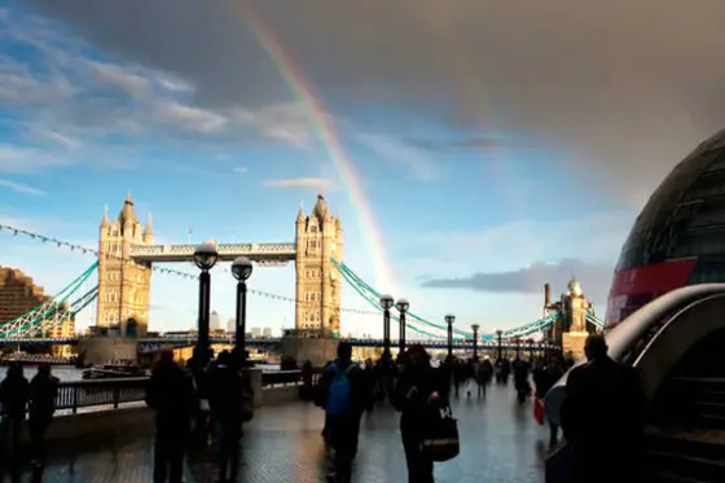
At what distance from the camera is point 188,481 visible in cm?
1000

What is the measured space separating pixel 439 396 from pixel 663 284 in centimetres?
4242

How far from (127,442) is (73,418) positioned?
1.16 m

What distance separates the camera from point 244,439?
14.9 m

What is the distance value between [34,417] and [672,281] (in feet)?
136

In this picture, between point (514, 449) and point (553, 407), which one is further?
point (514, 449)

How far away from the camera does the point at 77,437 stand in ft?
47.9

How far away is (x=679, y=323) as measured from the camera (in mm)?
11381

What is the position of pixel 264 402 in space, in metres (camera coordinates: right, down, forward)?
(-3.32, 5.48, 25.62)

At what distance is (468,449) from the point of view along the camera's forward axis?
522 inches

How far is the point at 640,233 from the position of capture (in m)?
51.0

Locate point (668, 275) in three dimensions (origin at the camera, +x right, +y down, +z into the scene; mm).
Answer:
(18866, 2070, 45317)

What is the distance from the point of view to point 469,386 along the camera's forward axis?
4353 cm

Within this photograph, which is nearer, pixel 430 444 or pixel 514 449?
pixel 430 444

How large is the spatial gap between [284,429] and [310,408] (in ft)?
23.4

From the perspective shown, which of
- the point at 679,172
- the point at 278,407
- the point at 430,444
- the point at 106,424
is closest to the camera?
the point at 430,444

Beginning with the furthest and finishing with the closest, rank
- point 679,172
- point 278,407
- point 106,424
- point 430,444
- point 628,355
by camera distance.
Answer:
point 679,172, point 278,407, point 106,424, point 628,355, point 430,444

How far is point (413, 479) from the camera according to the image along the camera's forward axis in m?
7.49

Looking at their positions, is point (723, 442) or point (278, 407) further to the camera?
point (278, 407)

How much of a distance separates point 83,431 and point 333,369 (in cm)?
809

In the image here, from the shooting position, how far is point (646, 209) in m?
53.3

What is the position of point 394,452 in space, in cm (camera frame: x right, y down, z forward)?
(56, 371, 1304)

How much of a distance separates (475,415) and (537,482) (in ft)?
40.1
